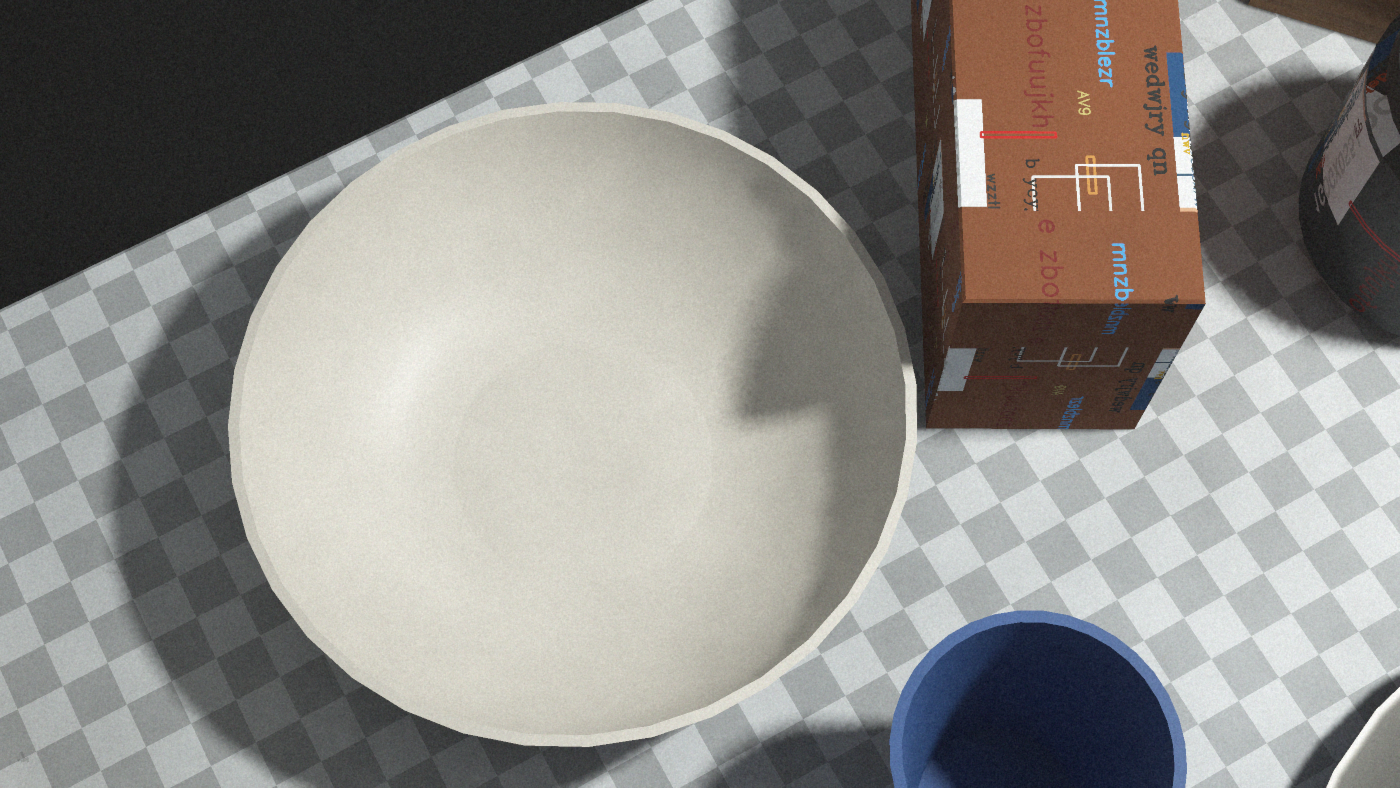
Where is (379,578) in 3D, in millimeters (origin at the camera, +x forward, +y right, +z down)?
(567, -90, 52)

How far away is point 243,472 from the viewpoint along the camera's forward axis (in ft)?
1.783

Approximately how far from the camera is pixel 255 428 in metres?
0.556

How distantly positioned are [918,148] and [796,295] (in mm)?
71

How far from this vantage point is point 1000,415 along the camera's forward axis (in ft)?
1.931

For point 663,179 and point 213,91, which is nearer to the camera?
point 663,179

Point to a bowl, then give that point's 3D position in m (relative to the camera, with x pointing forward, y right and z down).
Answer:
(572, 424), at (0.597, -0.038, 0.009)

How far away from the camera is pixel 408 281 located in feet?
1.957

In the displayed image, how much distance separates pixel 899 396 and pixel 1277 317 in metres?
0.136

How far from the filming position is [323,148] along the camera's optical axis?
165.6cm

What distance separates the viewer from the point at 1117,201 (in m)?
0.522

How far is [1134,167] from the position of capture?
526 millimetres

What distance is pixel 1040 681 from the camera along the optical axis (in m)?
0.529

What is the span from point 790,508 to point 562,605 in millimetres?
71

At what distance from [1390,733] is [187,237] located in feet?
1.247

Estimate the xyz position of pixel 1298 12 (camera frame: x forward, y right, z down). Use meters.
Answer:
(0.645, 0.191, -0.122)
